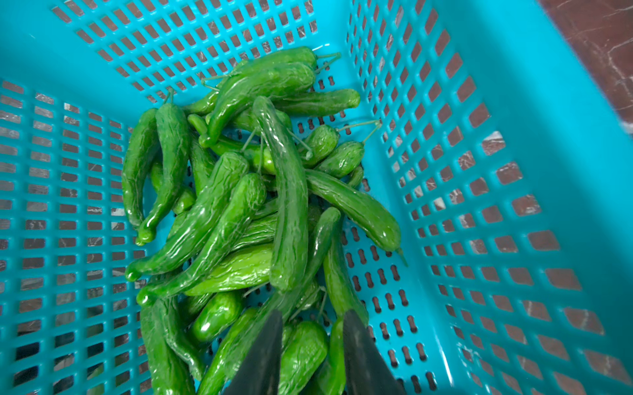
<question>What is the separation between the fingertips and the teal basket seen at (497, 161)? Reply in plain English.</question>
<answer>From the end effector fingertips to the teal basket it is 94 millimetres.</answer>
<question>the pepper seen at (143, 147) relative to the jaws, all three axes please
Reply in plain English.</question>
<answer>The end effector reaches the pepper seen at (143, 147) with its fingertips after moving 146 millimetres to the left, 37 millimetres up and 125 millimetres forward.</answer>
